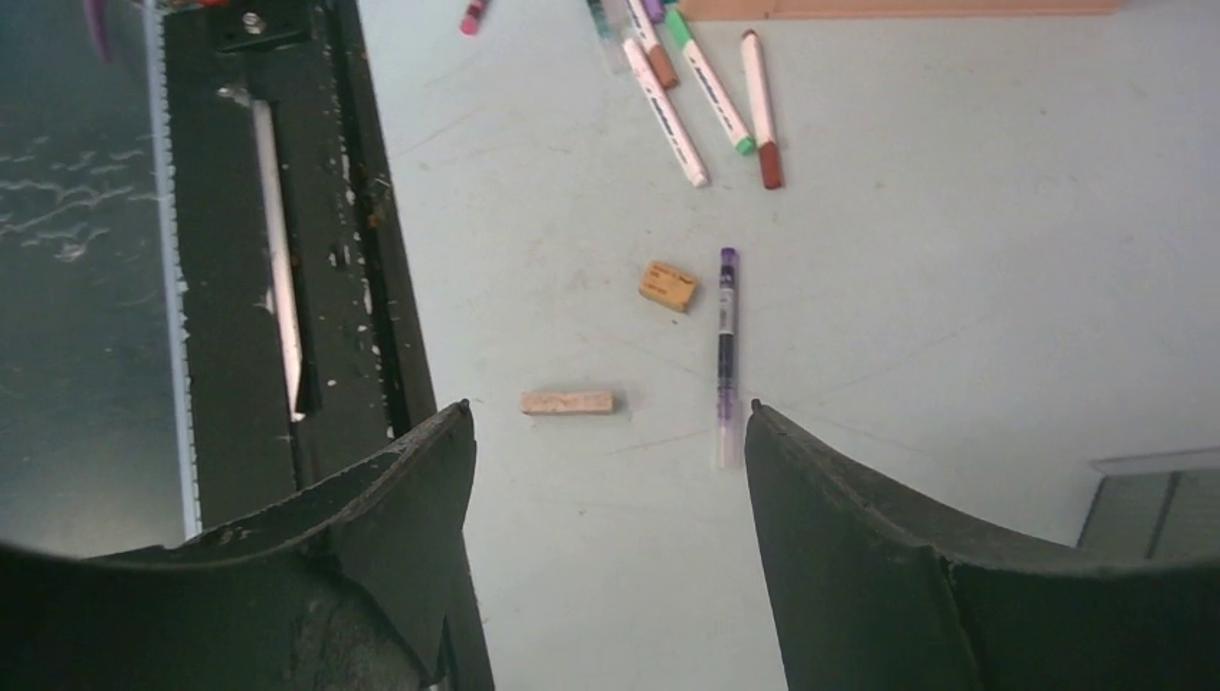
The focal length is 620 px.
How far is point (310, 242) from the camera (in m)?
0.410
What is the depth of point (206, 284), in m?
0.400
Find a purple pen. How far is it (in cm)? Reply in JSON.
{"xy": [725, 353], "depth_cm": 38.5}
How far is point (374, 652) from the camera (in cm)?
8.6
